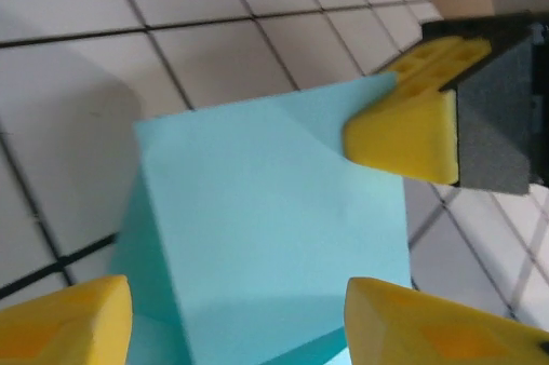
* **the thin turquoise-blue paper sheet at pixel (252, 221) forward offset from fingertips along the tool axis:** 54 mm
* **the thin turquoise-blue paper sheet lateral displacement from the gripper axis:** 6 mm to the right
